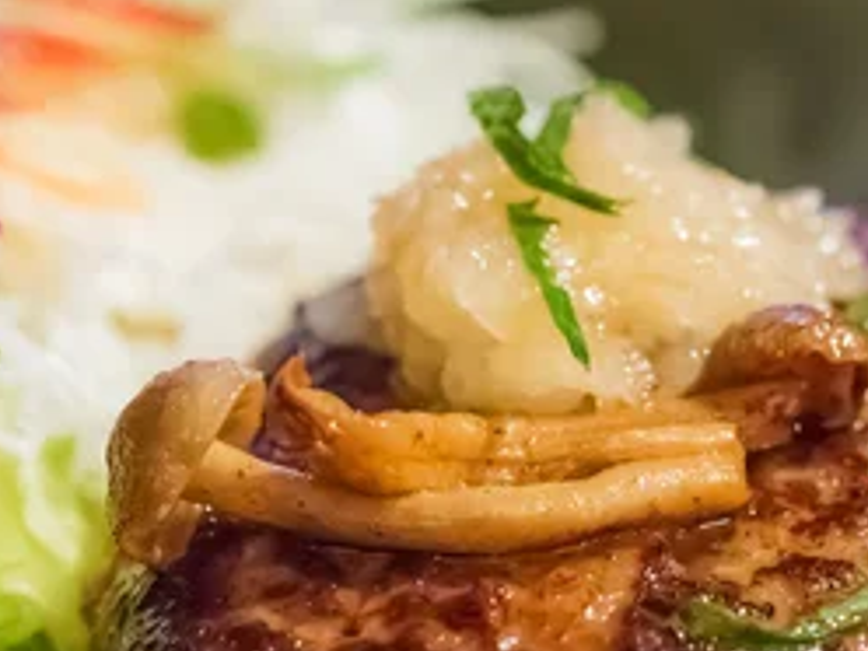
Depth estimate for the grilled hamburger steak at (614, 603), please. Use a full sentence. Along the camera's viewing axis, the grilled hamburger steak at (614, 603) is 10.7 in out.
Camera distance of the mushroom slice at (467, 516)? Use a full sentence. Seen from the camera, the mushroom slice at (467, 516) lies at a depth of 10.9 in.
how far away is the grilled hamburger steak at (614, 603) from the spot at pixel (194, 621)
Use a full sentence. The grilled hamburger steak at (614, 603) lies at a distance from the spot at pixel (194, 621) of about 1.4 in.
What's the distance from my viewpoint to the spot at pixel (194, 621)? Use a full sentence. Along the camera's viewing axis, the spot at pixel (194, 621) is 11.0 in out.
What depth would a depth sensor at the camera report for the green herb garnish at (855, 607)? Use a full sentence. The camera sees the green herb garnish at (855, 607) at a depth of 10.8 in.
